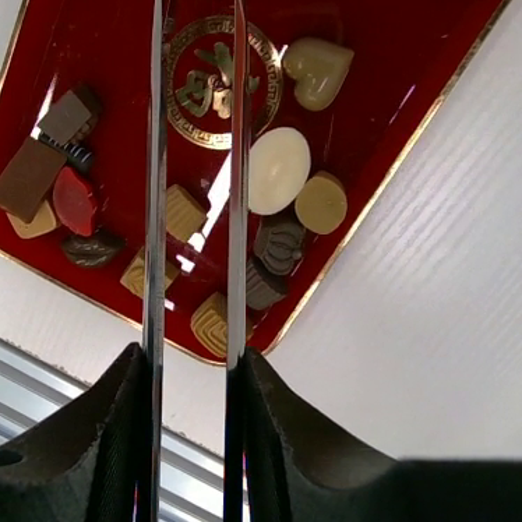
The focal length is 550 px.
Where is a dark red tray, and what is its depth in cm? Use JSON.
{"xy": [413, 21], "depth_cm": 21.5}
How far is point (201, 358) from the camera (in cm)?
27.4
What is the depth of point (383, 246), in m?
0.258
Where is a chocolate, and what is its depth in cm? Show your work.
Position in the image: (20, 191)
Edge pixels: (8, 211), (46, 146)
Size in the image = √((46 − 8)² + (211 − 146)²) = 75 px
Actual size ≈ 3.4 cm
Distance from the camera = focal length × actual size ÷ size in the image = 550 × 3.4 ÷ 75 = 24.9 cm
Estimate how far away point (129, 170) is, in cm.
25.9
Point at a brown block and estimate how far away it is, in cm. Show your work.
Position in the image: (71, 116)
Edge pixels: (51, 137), (94, 95)
Size in the image = √((94 − 51)² + (137 − 95)²) = 60 px
Actual size ≈ 2.6 cm
Distance from the camera = focal length × actual size ÷ size in the image = 550 × 2.6 ÷ 60 = 23.8 cm
